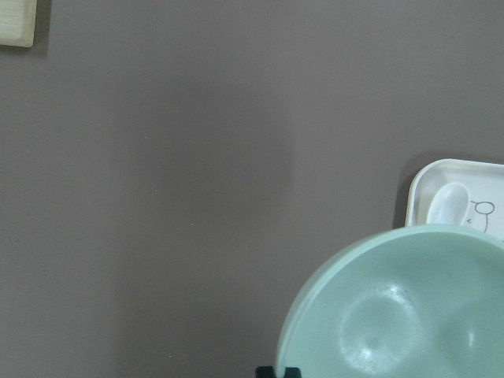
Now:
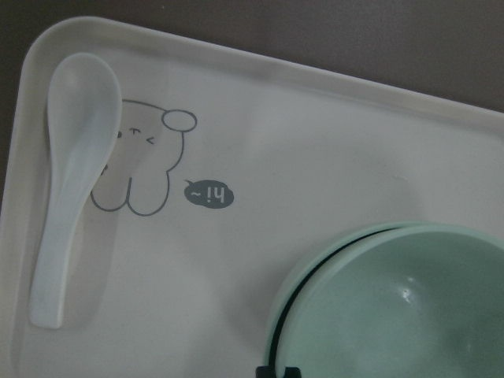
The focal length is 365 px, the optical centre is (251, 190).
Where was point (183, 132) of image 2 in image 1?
[487, 214]
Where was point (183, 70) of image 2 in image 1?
[485, 178]
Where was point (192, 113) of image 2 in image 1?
[491, 202]
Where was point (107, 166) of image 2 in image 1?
hidden
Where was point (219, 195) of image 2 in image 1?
out of view
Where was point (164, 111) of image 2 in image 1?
[476, 203]
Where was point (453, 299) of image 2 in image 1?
out of view
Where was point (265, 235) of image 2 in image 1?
out of view
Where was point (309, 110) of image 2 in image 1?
out of view
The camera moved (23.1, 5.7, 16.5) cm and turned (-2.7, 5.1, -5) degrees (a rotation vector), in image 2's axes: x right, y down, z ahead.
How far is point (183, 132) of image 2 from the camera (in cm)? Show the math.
Same point in image 1: (487, 214)
Lens distortion: small
With the camera's turn undone = (487, 214) rotated by (2.7, -5.1, 5) degrees = (441, 214)
Parallax in x = 441 - 183 = 258 px
Pixels from centre = 441 - 251 = 190 px
Depth = (focal length * move right - pixels from centre * move ahead) / parallax = (365 * 23.1 - 190 * 16.5) / 258 = (8431.5 - 3135) / 258 = 5296.5 / 258 = 20.5 cm
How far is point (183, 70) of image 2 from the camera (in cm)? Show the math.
Same point in image 1: (485, 178)
Lens distortion: small
With the camera's turn undone = (485, 178) rotated by (2.7, -5.1, 5) degrees = (443, 180)
Parallax in x = 443 - 183 = 260 px
Pixels from centre = 443 - 251 = 192 px
Depth = (focal length * move right - pixels from centre * move ahead) / parallax = (365 * 23.1 - 192 * 16.5) / 260 = (8431.5 - 3168) / 260 = 5263.5 / 260 = 20.2 cm
